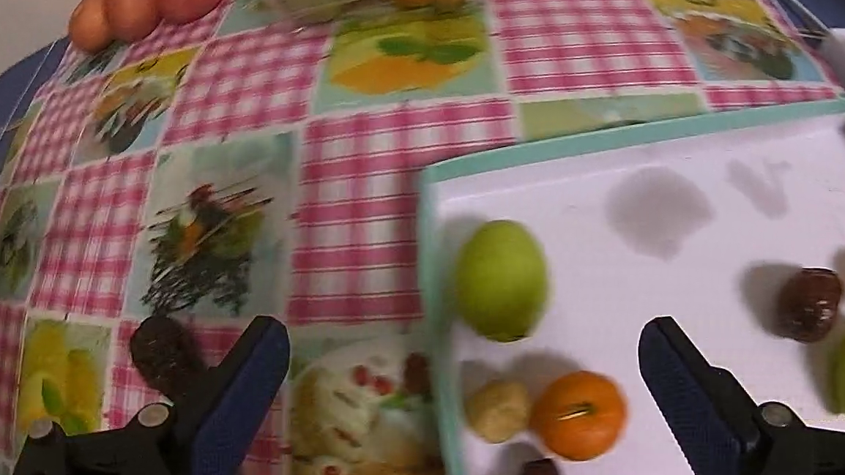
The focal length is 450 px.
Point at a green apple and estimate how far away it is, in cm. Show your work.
Location: (501, 279)
Edges: (500, 219), (500, 342)
Size in the image = 342 - 219 = 123 px
True size ≈ 4.9 cm
Distance from the camera = focal length · true size / size in the image = 450 · 4.9 / 123 = 17.9 cm
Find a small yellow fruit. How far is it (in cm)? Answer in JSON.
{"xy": [498, 411], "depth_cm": 15.5}
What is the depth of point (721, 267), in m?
0.192
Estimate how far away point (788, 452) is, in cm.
5.3
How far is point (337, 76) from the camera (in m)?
0.278
